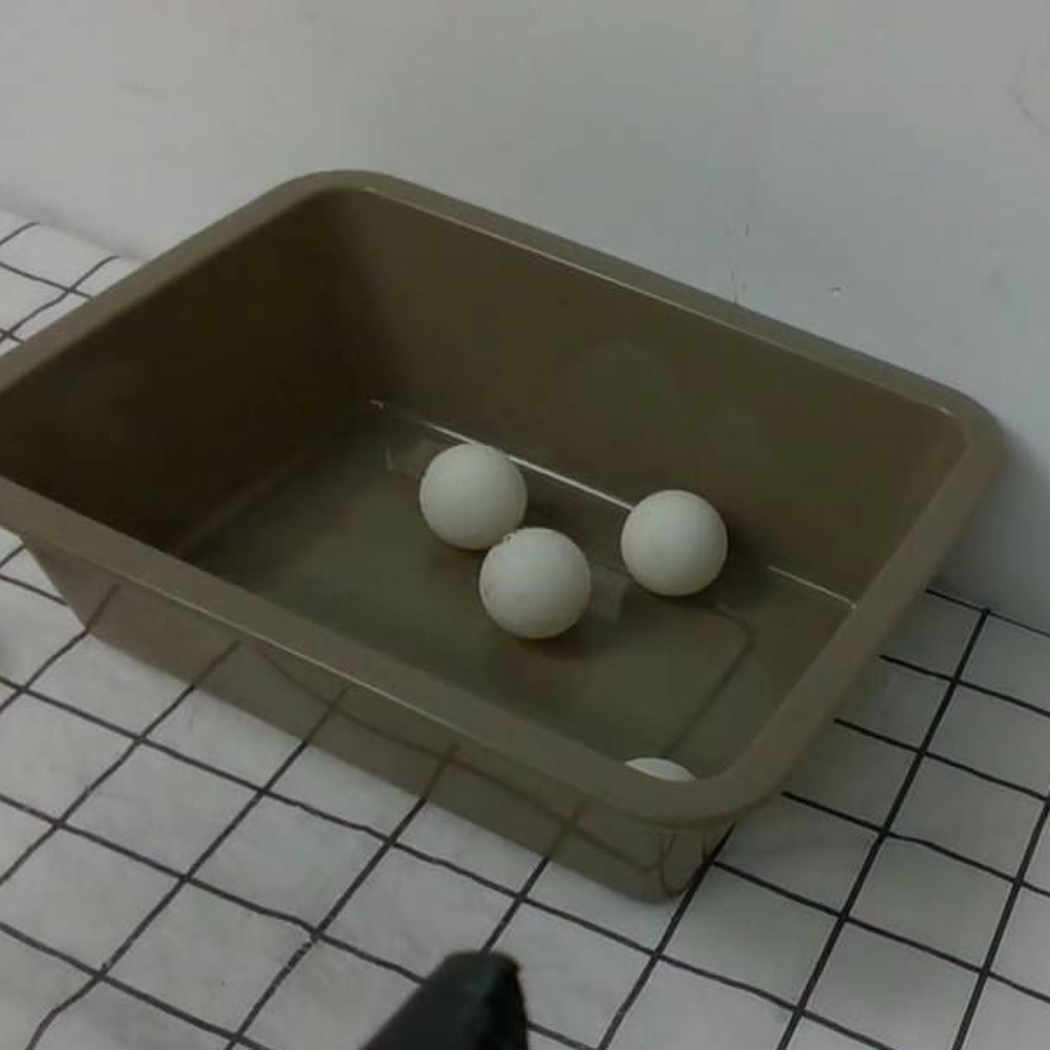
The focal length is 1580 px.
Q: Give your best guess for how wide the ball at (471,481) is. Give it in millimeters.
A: 39 mm or so.
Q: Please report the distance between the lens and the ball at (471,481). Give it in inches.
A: The ball at (471,481) sits about 23.2 in away.
